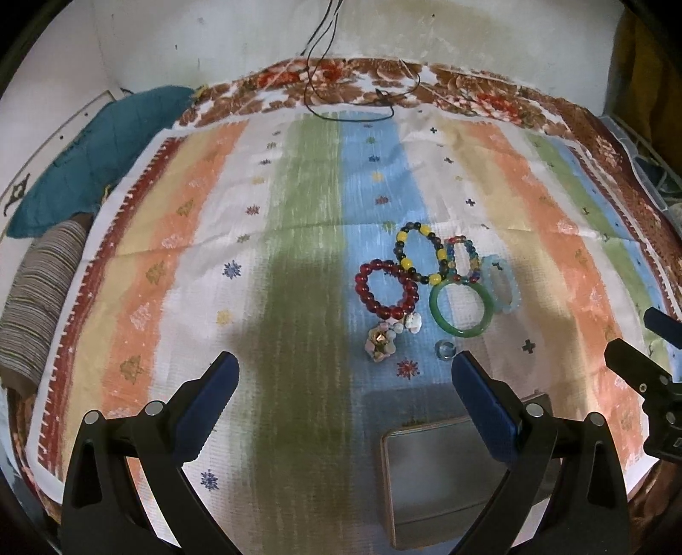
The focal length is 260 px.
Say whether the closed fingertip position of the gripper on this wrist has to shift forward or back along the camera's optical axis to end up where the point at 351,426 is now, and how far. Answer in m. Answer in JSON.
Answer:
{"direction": "forward", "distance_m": 0.075}

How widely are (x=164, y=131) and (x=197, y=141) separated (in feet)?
0.620

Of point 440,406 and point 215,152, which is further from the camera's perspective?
point 215,152

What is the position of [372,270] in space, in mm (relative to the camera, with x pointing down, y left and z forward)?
(-14, -31, 295)

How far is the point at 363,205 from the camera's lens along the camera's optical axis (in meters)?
0.352

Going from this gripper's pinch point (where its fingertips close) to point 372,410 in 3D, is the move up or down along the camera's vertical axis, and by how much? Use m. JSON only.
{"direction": "down", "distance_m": 0.080}

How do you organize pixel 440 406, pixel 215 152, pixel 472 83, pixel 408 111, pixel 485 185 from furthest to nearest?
pixel 472 83, pixel 408 111, pixel 215 152, pixel 485 185, pixel 440 406

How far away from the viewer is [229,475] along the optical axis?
17.0cm

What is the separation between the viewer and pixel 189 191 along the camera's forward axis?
0.390 m

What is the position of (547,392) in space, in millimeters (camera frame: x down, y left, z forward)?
(119, -219, 202)

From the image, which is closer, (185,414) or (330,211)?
(185,414)

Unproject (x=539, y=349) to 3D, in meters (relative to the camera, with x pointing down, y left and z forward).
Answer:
(0.075, -0.218, 0.229)

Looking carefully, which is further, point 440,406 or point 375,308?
point 375,308

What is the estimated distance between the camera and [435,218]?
0.334 metres

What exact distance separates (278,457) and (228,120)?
28.09 inches

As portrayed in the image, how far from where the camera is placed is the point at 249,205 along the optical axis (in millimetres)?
360

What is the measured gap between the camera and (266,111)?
546 mm

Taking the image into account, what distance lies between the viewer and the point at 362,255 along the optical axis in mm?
307

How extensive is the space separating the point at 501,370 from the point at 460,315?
75 millimetres

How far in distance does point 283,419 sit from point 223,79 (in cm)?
100.2

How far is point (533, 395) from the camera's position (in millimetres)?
204

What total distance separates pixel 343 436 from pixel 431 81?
87.9 centimetres

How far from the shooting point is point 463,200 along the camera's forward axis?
0.357 metres

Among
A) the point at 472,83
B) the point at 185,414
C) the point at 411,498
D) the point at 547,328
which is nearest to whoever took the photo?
the point at 185,414

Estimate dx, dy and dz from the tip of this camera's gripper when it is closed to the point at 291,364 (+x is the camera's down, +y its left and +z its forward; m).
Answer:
(0.043, 0.051, 0.106)

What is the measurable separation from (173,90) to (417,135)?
779 millimetres

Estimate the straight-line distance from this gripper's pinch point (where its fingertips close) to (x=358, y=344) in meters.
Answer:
0.122
